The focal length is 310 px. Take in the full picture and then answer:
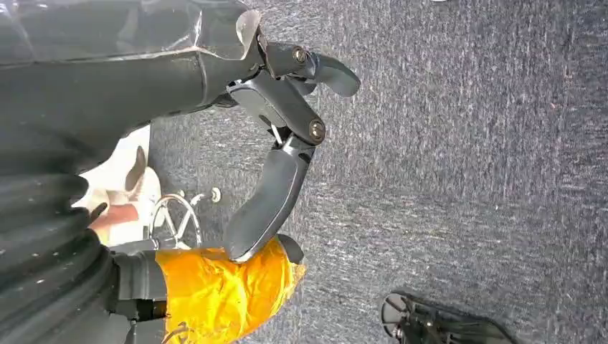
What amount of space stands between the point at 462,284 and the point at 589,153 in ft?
0.948

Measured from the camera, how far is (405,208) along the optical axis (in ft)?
2.005

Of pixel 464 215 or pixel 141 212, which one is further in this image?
pixel 141 212

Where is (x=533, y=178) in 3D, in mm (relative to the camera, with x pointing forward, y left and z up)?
(491, -363, -7)

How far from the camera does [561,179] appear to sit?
18.56 inches

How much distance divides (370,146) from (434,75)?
18.3 cm

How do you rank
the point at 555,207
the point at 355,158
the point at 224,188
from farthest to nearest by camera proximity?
the point at 224,188 → the point at 355,158 → the point at 555,207

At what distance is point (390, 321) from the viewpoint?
2.017 feet

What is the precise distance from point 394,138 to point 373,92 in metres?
0.112

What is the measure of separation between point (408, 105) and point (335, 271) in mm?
396

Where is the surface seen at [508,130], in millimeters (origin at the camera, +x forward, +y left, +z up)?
(511, -334, 73)

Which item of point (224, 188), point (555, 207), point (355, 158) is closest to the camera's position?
point (555, 207)

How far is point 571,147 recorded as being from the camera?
46.4 cm

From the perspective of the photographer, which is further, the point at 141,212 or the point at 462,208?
the point at 141,212

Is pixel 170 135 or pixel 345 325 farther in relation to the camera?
pixel 170 135

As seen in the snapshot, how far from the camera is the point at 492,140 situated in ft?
1.720

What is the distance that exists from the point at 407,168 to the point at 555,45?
30.2cm

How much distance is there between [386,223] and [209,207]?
590mm

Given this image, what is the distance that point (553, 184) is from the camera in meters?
0.477

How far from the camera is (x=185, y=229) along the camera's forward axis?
3.238 ft

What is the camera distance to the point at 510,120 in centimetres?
50.9

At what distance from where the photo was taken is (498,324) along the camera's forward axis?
0.518 m

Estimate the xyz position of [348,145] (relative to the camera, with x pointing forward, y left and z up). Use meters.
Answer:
(0.687, -0.086, 0.064)
